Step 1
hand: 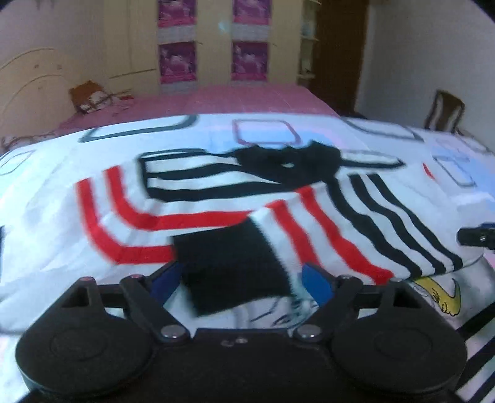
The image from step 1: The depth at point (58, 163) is 0.295 m.
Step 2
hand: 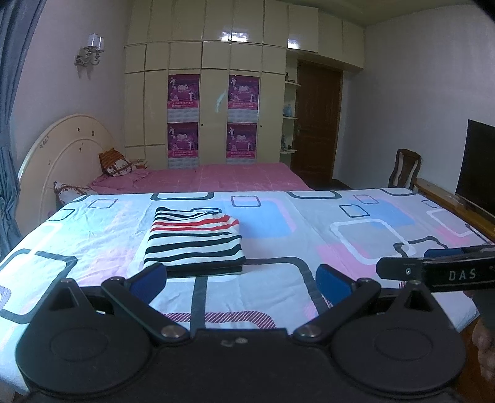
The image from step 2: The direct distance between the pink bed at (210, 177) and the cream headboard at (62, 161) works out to 1.268 m.
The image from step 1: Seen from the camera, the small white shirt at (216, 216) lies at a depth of 0.218 m.
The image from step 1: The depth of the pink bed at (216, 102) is 1.391 m.
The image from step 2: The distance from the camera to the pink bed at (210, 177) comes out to 2.018 m.
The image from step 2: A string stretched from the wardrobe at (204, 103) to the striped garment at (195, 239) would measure 2.641 m.
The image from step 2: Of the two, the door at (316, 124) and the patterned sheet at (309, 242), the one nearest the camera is the patterned sheet.
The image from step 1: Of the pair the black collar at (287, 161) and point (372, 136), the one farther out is point (372, 136).
